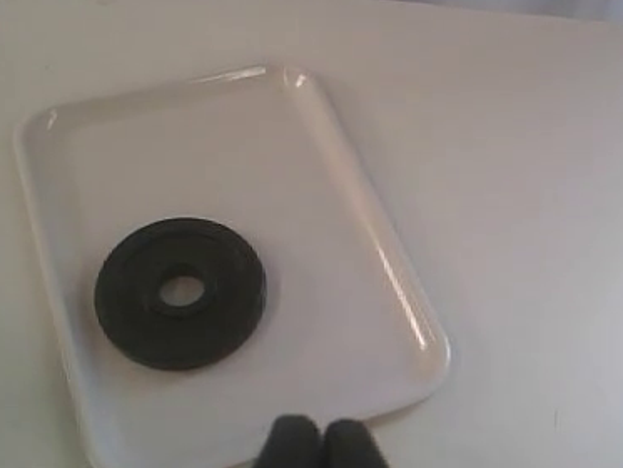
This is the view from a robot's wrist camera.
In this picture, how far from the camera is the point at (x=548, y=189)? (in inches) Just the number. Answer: 21.5
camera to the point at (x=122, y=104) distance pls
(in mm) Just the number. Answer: 568
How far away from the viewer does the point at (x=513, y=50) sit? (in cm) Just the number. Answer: 62.7
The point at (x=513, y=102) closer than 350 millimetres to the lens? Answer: no
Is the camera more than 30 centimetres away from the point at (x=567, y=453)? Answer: yes
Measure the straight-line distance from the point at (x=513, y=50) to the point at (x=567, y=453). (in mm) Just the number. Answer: 319
